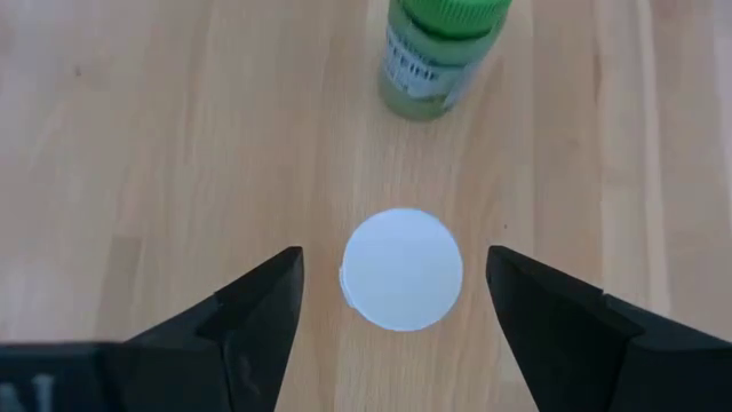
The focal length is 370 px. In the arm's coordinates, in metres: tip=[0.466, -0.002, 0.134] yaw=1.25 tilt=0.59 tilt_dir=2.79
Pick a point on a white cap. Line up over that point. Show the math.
White cap: at (403, 261)
Going straight down, the gripper lands at: (393, 273)
Gap right in the picture ≈ 0.003 m
Gap up in the picture ≈ 0.005 m
Picture right, in the arm's axes = (cos(yaw), sin(yaw)) = (cos(1.25), sin(1.25)) = (0.315, 0.949)
Picture up, in the arm's axes = (-sin(yaw), cos(yaw)) = (-0.949, 0.315)
Move = gap right · picture right + gap up · picture up = 0.003 · (0.315, 0.949) + 0.005 · (-0.949, 0.315) = (-0.004, 0.004) m
New position = tip + move = (0.466, -0.002) + (-0.004, 0.004) = (0.462, 0.002) m
Distance to move = √((-0.004)² + 0.004²) = 0.006 m
Lined up already (within 0.02 m)? 0.006 < 0.02, so yes
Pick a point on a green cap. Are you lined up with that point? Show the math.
Green cap: at (459, 17)
Going straight down, the gripper lands at: (393, 273)
Gap right in the picture ≈ 0.024 m
Gap up in the picture ≈ 0.095 m
Picture right, in the arm's axes = (cos(yaw), sin(yaw)) = (cos(1.25), sin(1.25)) = (0.315, 0.949)
Picture up, in the arm's axes = (-sin(yaw), cos(yaw)) = (-0.949, 0.315)
Move = gap right · picture right + gap up · picture up = 0.024 · (0.315, 0.949) + 0.095 · (-0.949, 0.315) = (-0.083, 0.053) m
New position = tip + move = (0.466, -0.002) + (-0.083, 0.053) = (0.383, 0.051) m
Distance to move = √((-0.083)² + 0.053²) = 0.098 m
Lined up (within 0.02 m)? 0.098 ≥ 0.02, so no
